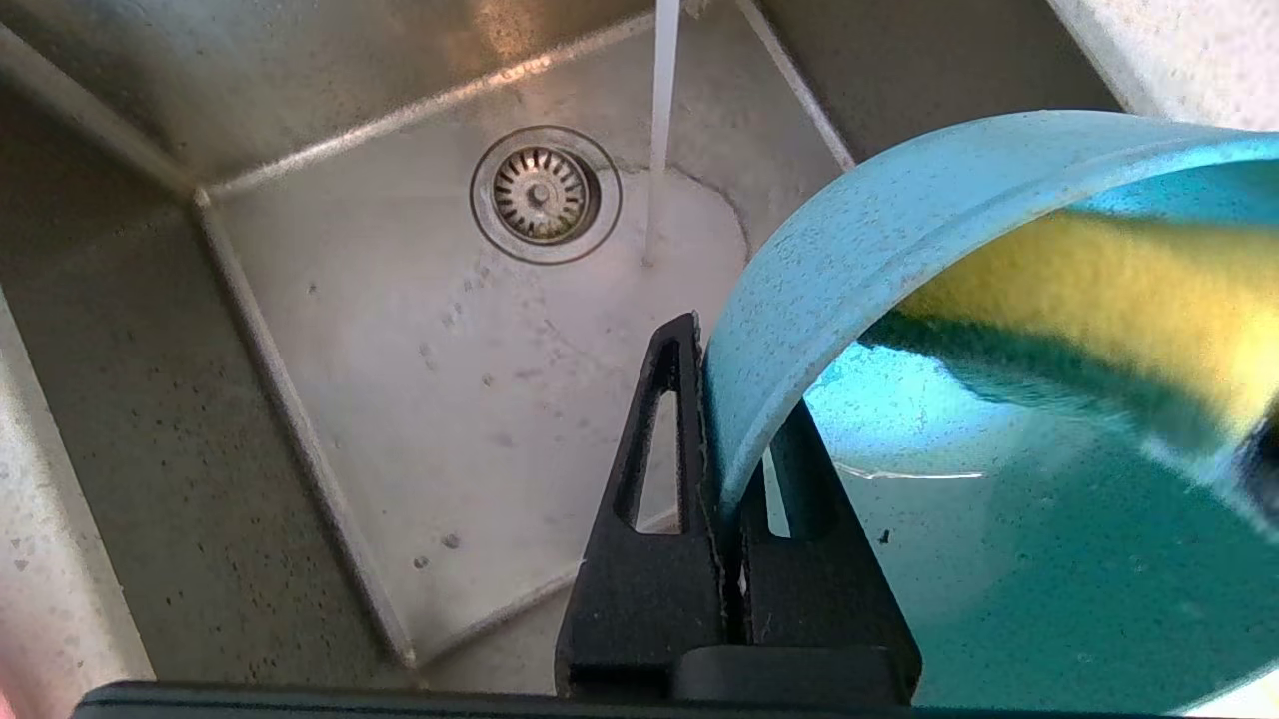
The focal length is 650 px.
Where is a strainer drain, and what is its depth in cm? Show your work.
Position in the image: (544, 181)
Opposite edges: (471, 194), (620, 194)
Apparent span = 620 - 471 = 149 px
True span ~ 11.7 cm
Distance from the camera = focal length * true span / apparent span = 650 * 11.7 / 149 = 51.0 cm
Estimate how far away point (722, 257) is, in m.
0.51
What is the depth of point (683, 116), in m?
0.53
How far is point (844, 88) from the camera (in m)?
0.49
